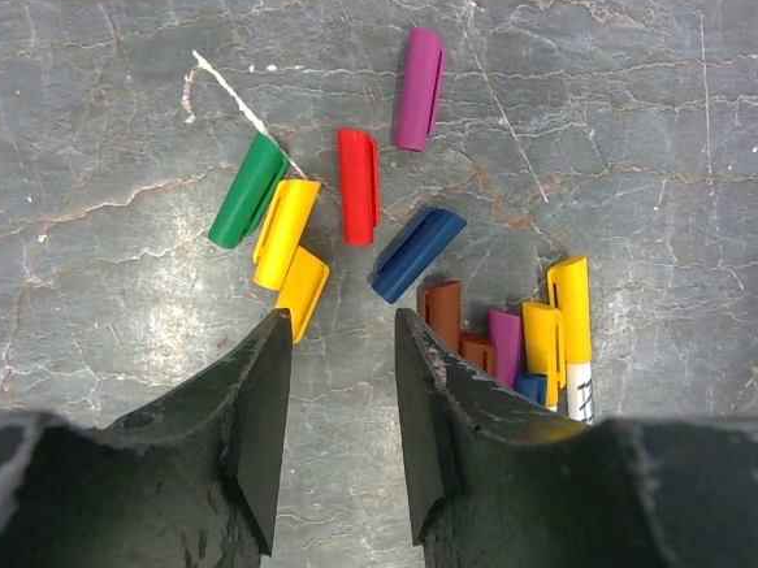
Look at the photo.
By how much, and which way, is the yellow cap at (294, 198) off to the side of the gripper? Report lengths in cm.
1.7 cm to the left
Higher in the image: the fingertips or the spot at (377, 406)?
the fingertips
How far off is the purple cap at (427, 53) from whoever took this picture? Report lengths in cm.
17.7 cm
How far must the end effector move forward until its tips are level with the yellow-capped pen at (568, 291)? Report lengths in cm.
3.3 cm
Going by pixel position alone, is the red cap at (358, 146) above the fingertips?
yes
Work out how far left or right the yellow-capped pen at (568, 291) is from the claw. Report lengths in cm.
8.7 cm to the right
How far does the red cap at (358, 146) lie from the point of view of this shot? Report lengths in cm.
17.8 cm
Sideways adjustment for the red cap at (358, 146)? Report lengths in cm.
0.6 cm to the right
